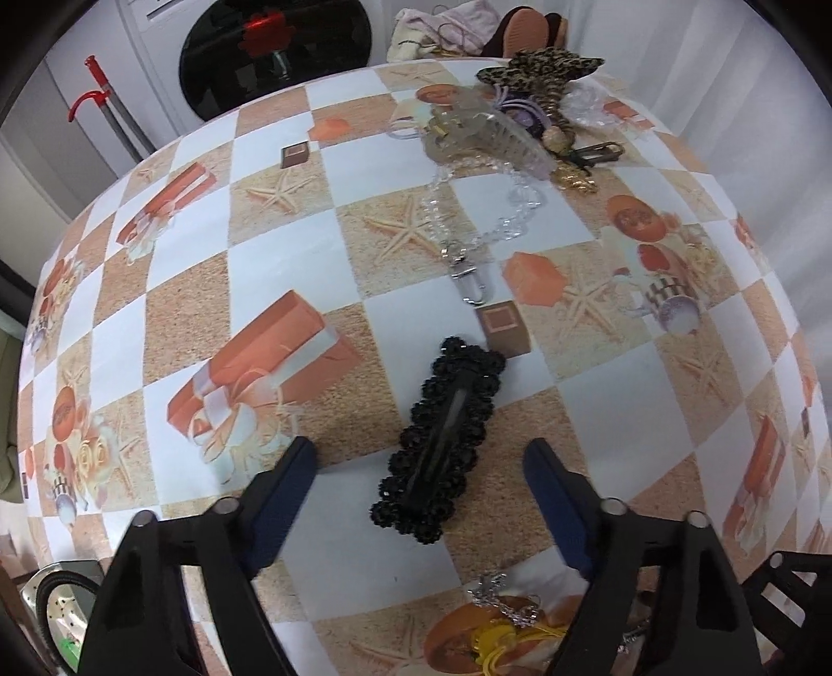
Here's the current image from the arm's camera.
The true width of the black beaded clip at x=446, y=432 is 2.7 centimeters.
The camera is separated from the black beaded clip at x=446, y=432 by 11.4 centimeters.
